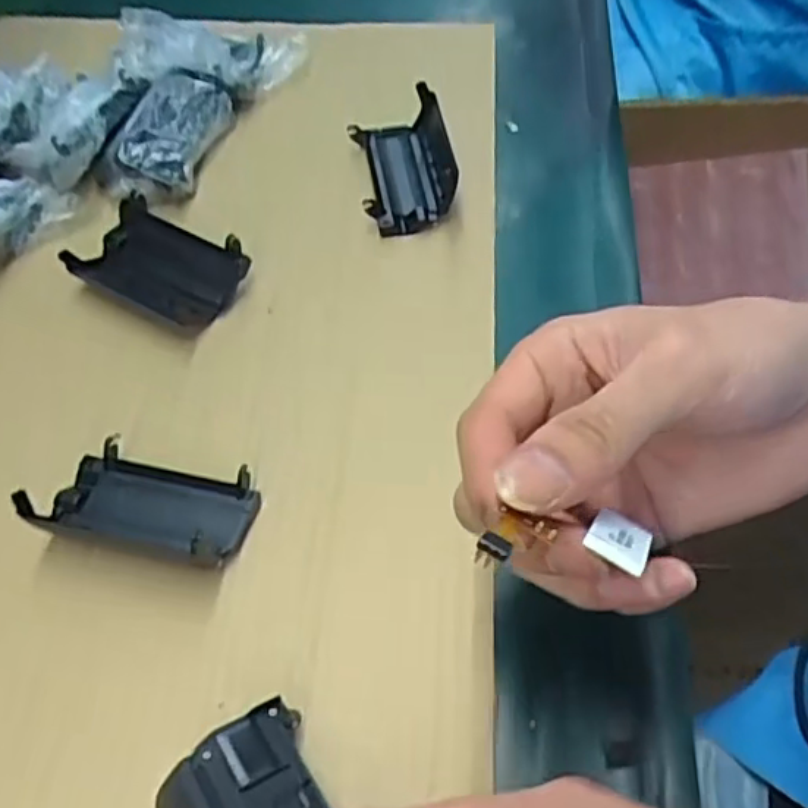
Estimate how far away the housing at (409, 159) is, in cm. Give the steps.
Edge pixels: (416, 83), (452, 203)
Physical size ~ 6.0 cm
Apparent size = sqrt((452 - 416)**2 + (203 - 83)**2) = 125 px
Focal length ~ 830 px
Distance = focal length * physical size / apparent size = 830 * 6.0 / 125 = 39.8 cm
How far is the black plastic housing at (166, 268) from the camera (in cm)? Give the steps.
Edge pixels: (61, 251), (211, 322)
Physical size ~ 7.4 cm
Apparent size = sqrt((211 - 61)**2 + (322 - 251)**2) = 166 px
Distance = focal length * physical size / apparent size = 830 * 7.4 / 166 = 37.0 cm
